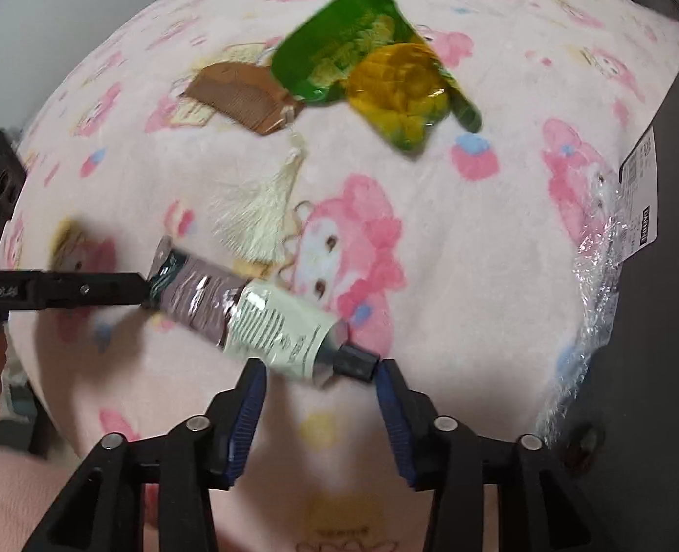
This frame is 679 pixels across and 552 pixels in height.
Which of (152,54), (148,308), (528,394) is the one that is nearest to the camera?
(528,394)

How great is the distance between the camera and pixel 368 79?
0.147m

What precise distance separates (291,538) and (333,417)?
0.069m

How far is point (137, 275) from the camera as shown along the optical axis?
0.138 meters

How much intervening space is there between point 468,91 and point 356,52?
0.243 feet

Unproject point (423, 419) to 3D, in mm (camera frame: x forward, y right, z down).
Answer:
(78, 25, 41)

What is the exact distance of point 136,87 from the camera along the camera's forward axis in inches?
8.89

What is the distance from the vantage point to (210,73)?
0.198 m

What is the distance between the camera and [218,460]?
6.2 centimetres

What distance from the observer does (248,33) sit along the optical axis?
0.720 ft

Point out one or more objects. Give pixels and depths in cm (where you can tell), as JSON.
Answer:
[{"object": "black cap", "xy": [357, 363], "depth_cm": 11.4}, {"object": "pink cartoon blanket", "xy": [471, 257], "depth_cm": 12.3}, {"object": "dark box", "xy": [656, 257]}]

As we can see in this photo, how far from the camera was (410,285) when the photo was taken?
0.125 meters

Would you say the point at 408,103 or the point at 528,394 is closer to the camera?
the point at 528,394

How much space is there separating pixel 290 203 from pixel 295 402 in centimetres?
9.5

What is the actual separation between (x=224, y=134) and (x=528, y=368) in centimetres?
21.5

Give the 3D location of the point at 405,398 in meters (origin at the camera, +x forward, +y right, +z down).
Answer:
(0.087, 0.021, 0.038)

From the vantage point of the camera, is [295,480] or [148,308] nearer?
[295,480]

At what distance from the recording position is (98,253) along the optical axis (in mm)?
163
